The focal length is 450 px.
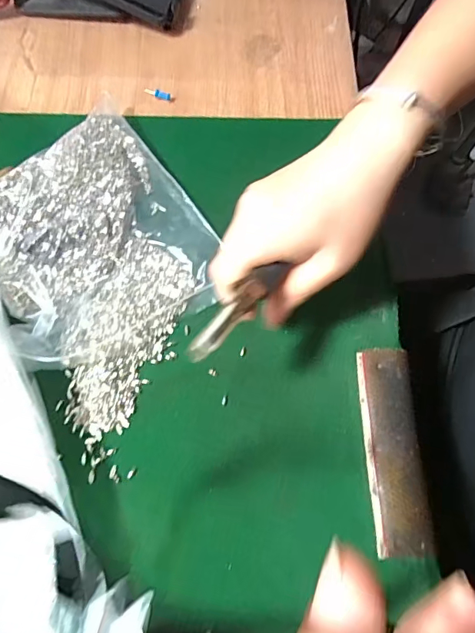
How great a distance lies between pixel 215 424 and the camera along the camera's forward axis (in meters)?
0.293

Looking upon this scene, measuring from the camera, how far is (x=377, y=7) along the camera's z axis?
46.48 inches

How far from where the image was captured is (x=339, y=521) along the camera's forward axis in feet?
0.897

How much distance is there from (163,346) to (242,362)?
0.178ft

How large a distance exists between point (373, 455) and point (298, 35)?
1.183ft

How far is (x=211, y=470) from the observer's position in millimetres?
285

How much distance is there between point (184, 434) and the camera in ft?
0.958

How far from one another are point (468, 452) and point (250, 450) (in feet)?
0.635

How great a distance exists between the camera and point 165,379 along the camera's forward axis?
300 millimetres

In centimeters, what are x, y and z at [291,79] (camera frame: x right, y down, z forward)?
(4.8, -20.9, 37.3)

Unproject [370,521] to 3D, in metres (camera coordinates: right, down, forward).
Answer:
(0.078, 0.119, 0.273)

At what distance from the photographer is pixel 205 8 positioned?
402 mm

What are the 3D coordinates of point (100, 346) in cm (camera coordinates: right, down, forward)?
(-9.0, 1.8, 29.9)

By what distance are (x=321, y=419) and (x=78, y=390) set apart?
0.517 feet

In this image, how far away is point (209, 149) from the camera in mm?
358

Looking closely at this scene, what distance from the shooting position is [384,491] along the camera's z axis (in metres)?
0.274

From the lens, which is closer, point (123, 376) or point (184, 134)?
point (123, 376)

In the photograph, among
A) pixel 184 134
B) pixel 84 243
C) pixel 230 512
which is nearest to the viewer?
pixel 230 512

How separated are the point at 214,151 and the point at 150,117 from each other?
64 mm

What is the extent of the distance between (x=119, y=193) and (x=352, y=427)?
23.0 centimetres

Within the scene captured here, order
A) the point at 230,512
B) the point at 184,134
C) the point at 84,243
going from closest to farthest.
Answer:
the point at 230,512 → the point at 84,243 → the point at 184,134

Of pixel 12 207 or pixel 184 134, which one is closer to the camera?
pixel 12 207
